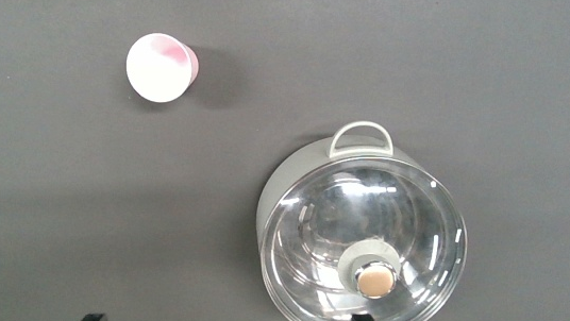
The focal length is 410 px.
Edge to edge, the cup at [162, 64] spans 76mm.
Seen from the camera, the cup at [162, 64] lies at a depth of 467mm.
